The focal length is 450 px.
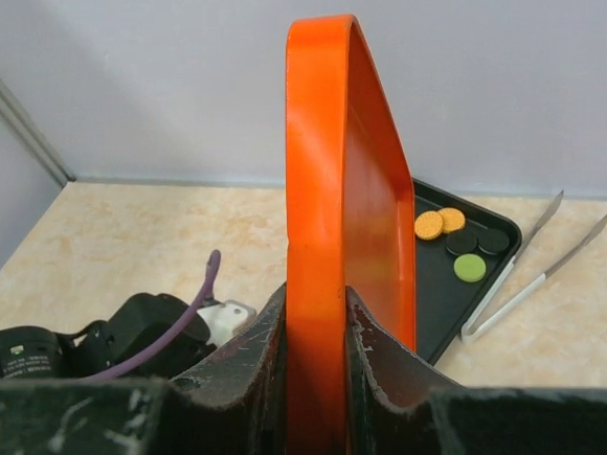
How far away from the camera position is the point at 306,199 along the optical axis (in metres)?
0.111

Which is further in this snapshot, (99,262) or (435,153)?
(99,262)

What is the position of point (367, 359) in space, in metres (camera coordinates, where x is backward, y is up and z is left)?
(-0.086, -0.025, -0.013)

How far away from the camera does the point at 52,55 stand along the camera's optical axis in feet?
2.517

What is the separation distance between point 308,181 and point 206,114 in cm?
70.9

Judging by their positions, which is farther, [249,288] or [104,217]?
[104,217]

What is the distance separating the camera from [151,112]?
2.647 ft

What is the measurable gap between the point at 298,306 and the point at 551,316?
1.891 feet

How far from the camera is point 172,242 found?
803 mm

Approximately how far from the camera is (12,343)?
0.321 meters

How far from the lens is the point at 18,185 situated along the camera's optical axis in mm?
920

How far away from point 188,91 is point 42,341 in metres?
0.518

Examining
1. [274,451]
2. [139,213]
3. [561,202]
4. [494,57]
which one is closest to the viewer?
[274,451]

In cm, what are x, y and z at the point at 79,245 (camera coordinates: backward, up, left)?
(-84.6, -3.3, 40.8)

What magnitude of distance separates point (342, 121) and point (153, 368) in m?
0.302

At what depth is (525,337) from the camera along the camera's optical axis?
564mm

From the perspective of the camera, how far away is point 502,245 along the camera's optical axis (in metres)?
0.647

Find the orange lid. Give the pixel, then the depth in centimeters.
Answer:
(336, 157), 11.1 centimeters
